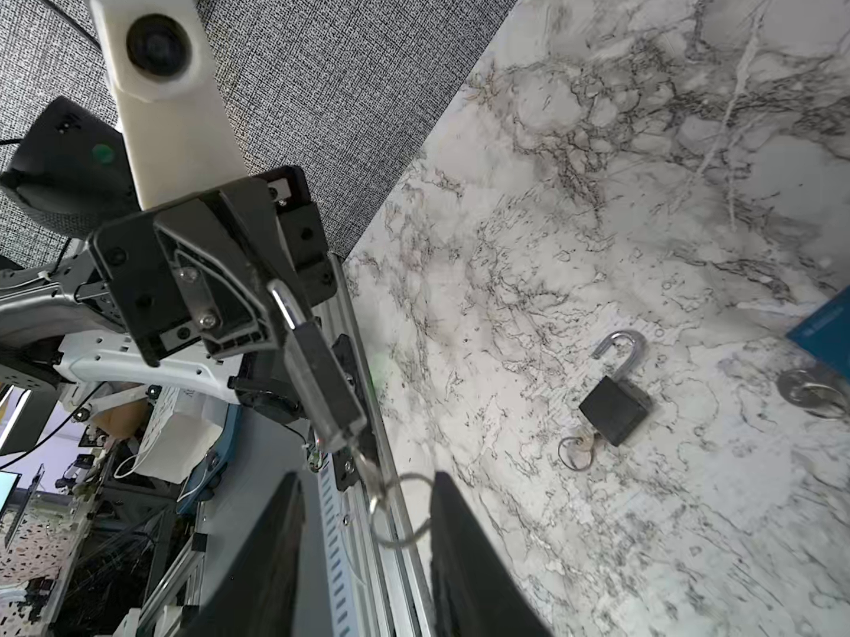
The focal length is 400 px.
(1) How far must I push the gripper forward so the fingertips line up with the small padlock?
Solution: Around 12.2 cm forward.
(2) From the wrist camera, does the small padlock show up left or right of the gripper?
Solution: Easy: right.
